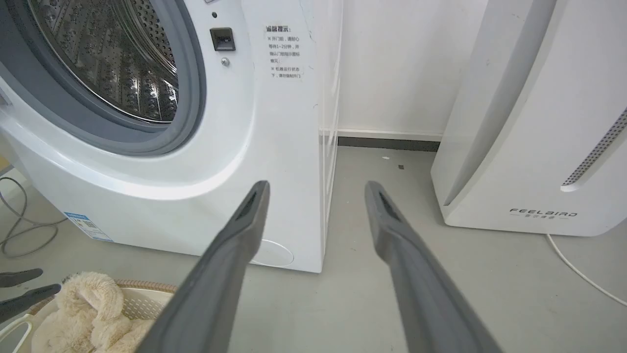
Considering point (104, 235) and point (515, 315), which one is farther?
point (104, 235)

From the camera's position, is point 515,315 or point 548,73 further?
point 515,315

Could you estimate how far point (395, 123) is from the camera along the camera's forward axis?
2.695 ft

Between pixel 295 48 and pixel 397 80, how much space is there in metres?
0.598

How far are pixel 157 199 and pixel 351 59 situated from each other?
0.620 meters

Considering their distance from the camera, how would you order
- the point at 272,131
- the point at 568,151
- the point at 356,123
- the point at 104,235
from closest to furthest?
1. the point at 272,131
2. the point at 568,151
3. the point at 104,235
4. the point at 356,123

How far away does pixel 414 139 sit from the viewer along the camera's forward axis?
0.840 metres

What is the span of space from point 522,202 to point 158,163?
28.43 inches

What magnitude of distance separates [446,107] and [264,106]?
26.80 inches

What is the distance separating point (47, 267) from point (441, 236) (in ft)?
3.346

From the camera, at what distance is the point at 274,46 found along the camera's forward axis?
0.727 feet

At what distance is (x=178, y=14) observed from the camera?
233 mm

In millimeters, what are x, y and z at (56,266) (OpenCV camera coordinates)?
(-664, 239, 587)

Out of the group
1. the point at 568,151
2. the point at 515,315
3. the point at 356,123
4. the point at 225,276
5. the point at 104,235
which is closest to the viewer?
the point at 225,276

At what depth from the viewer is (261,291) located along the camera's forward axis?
1.723 ft

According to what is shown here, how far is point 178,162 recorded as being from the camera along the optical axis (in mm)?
380

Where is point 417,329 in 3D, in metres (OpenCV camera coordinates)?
(0.027, 0.040, 0.061)

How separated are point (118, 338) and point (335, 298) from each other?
0.381 metres

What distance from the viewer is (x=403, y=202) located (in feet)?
2.290

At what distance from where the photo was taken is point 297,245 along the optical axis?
45.3cm

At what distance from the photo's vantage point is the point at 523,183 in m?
0.469

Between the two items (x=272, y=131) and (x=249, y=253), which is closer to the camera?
(x=249, y=253)

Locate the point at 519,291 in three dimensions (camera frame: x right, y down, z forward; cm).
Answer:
(44.5, 25.1, 49.4)
